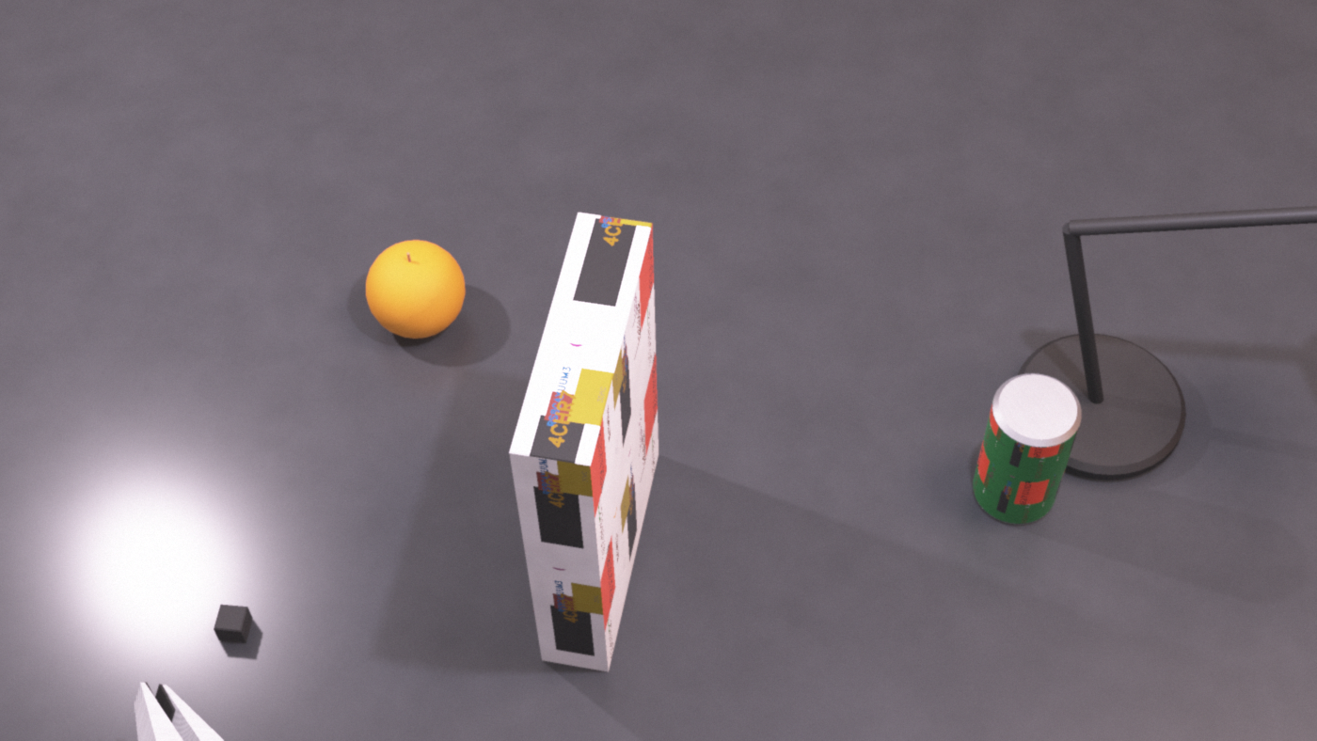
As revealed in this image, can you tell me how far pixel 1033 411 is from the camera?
4.352ft

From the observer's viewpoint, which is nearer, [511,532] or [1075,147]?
[511,532]

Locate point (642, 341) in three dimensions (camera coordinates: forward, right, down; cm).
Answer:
(125.1, -1.2, -2.0)

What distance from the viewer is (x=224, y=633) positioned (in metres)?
1.350

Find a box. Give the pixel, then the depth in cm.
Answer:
[589,440], 111.1 cm

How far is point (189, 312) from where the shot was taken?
1544 mm

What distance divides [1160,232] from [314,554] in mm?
783

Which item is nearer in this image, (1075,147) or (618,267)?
(618,267)

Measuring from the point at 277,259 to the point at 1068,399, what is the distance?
699 millimetres

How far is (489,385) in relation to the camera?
1.496 m

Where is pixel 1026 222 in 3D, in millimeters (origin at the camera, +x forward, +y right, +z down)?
(1587, 328, -132)

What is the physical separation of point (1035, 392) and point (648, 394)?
0.290 metres

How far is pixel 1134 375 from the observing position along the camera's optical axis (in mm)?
1469

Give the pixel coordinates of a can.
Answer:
(1026, 448)

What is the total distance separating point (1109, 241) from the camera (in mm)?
1574

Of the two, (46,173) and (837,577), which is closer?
(837,577)

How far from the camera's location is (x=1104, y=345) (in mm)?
1487

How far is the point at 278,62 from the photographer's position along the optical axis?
67.51 inches

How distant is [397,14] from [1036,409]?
2.565 ft
